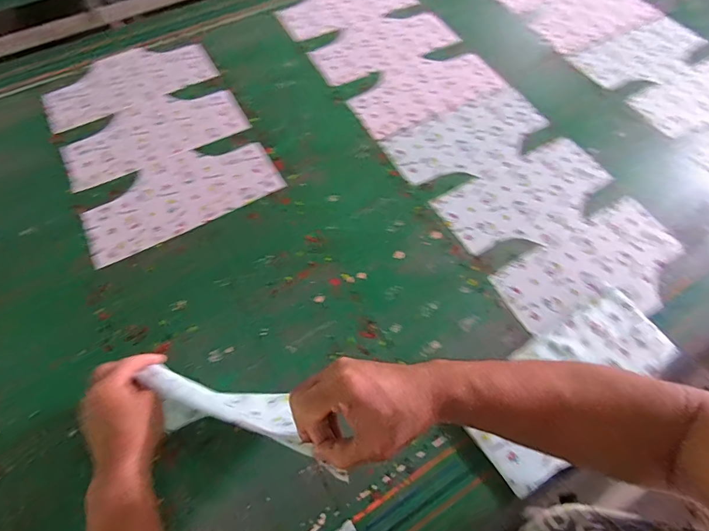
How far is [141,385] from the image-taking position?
0.471m

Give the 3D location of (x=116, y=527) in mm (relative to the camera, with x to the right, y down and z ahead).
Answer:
(-218, 240, 361)

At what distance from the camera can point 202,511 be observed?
0.500m

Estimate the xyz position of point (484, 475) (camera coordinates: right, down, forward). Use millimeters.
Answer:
(168, 272, 523)

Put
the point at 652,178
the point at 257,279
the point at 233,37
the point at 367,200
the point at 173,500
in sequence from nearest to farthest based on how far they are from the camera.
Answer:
1. the point at 173,500
2. the point at 257,279
3. the point at 367,200
4. the point at 652,178
5. the point at 233,37

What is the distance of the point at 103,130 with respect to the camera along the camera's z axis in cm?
75.3

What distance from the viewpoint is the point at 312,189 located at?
0.710m

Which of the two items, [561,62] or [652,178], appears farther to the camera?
[561,62]

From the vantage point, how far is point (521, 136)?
0.779 meters

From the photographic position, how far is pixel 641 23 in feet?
3.232

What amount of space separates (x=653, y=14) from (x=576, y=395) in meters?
1.146

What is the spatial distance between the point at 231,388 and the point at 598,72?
99.8 centimetres

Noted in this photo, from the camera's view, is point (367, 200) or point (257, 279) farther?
point (367, 200)

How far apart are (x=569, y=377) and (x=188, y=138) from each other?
732 mm

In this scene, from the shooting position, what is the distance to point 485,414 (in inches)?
14.45

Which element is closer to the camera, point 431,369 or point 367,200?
point 431,369

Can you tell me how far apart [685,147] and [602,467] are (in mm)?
752

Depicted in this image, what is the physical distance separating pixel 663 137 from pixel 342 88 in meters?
0.666

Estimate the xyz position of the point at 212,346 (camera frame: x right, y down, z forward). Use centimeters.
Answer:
(-21.1, 11.9, 57.8)

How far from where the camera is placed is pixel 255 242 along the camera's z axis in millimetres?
660

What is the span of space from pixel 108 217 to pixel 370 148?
0.489 meters

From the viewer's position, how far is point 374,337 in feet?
1.957

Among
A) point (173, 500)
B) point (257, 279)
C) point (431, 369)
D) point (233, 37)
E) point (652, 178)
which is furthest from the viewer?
point (233, 37)
